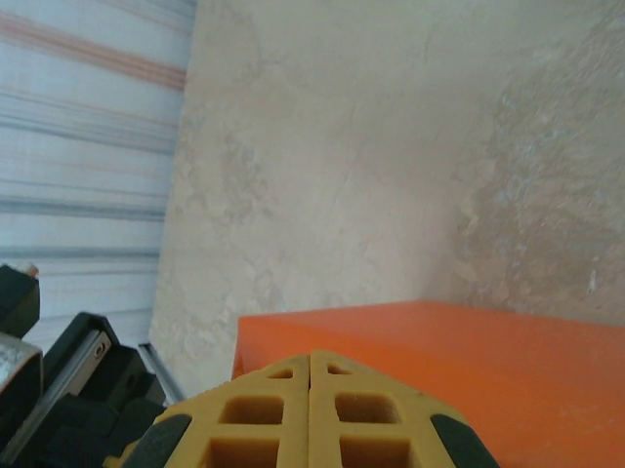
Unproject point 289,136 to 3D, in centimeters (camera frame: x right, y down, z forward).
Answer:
(-2.1, -9.5, 38.7)

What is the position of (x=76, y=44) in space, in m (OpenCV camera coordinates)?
(-0.318, -0.256, 0.520)

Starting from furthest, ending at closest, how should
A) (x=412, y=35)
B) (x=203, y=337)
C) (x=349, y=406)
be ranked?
(x=203, y=337)
(x=412, y=35)
(x=349, y=406)

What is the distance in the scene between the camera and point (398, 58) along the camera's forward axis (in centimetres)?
29.0

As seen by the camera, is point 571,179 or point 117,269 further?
point 117,269

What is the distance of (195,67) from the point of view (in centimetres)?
55.8

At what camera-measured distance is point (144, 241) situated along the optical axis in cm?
65.4

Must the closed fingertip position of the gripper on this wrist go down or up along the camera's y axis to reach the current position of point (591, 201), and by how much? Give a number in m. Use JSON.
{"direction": "up", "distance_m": 0.050}

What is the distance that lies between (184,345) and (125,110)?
364 millimetres

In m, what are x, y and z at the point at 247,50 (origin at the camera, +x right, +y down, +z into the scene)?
(-0.074, -0.215, 0.452)

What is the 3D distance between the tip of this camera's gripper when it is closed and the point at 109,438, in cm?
7.2

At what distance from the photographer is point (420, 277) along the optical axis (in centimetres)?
27.0

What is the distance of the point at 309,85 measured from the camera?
0.367 m

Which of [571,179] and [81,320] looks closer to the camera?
[81,320]

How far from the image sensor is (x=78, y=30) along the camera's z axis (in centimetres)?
51.7

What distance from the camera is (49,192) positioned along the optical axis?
55.0 cm

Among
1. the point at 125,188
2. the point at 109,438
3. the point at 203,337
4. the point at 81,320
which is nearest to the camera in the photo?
the point at 109,438

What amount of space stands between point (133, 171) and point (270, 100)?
0.316m

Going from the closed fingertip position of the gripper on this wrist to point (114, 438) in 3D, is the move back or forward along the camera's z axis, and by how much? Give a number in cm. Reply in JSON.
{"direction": "forward", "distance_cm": 2.3}

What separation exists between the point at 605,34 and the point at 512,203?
9.4cm

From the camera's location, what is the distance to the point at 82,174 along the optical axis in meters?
0.570

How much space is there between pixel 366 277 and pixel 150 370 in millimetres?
515

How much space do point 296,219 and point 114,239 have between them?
0.396 metres

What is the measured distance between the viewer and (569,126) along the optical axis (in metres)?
0.204

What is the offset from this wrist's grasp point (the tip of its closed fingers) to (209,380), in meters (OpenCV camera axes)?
(-0.131, 0.159, 0.401)

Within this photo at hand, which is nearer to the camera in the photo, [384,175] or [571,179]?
[571,179]
